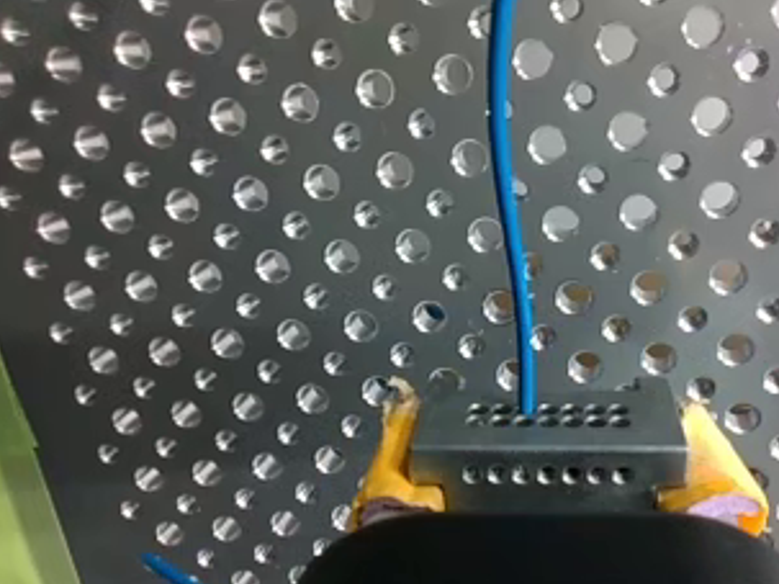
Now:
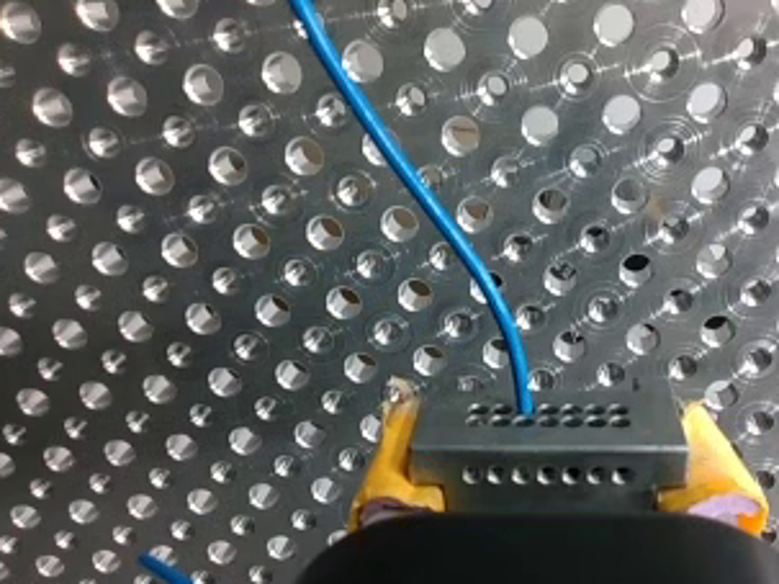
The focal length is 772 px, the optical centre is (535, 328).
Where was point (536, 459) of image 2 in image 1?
moved
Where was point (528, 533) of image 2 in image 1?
on the gripper
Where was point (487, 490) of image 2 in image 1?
moved
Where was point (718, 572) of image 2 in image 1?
on the gripper
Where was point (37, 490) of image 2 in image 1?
out of view
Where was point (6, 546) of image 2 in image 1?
out of view
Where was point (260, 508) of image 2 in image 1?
out of view
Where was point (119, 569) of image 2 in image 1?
out of view
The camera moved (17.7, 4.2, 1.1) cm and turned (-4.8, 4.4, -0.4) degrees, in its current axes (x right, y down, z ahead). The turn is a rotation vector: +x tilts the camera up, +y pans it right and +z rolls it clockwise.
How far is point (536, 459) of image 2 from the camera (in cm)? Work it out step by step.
Match in image 1: it moved, so can't triangulate
Depth ≈ 11.4 cm
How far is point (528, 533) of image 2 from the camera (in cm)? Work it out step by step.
Match in image 1: it moves with the camera, so can't triangulate
Depth ≈ 8.1 cm
